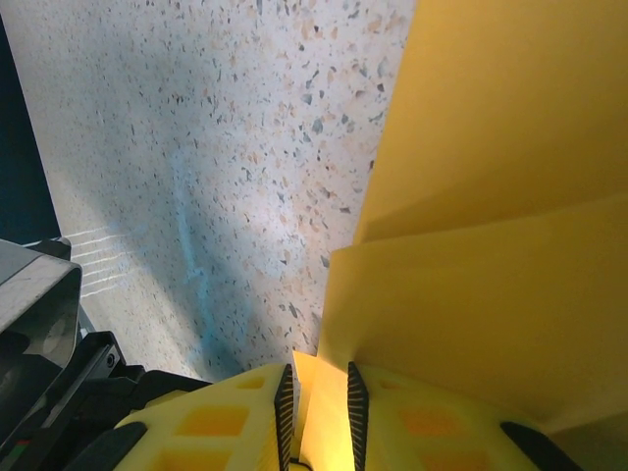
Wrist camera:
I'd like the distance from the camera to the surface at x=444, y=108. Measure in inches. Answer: 2.5 inches
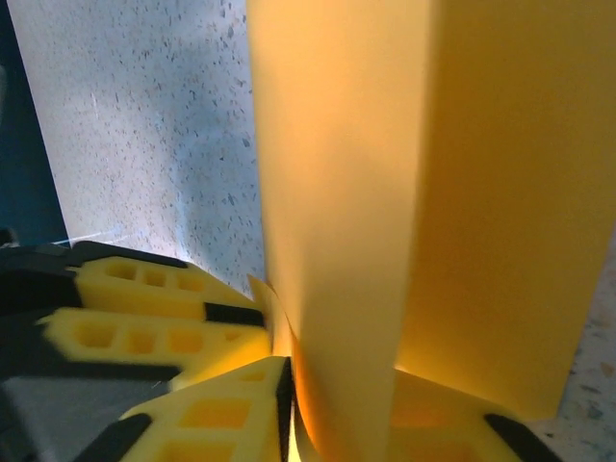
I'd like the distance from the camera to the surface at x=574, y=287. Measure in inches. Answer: 2.5 inches
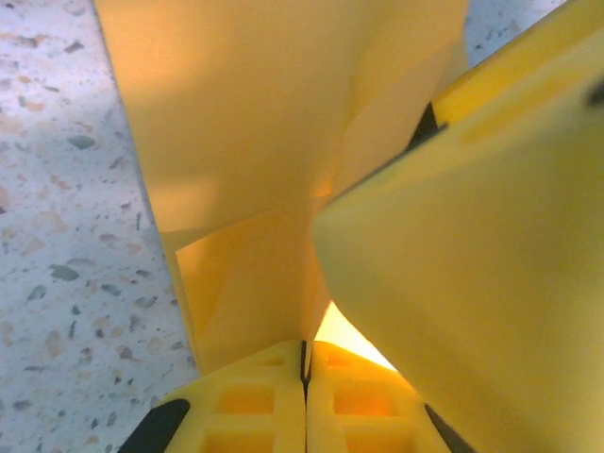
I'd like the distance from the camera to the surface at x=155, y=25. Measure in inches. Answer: 2.9 inches
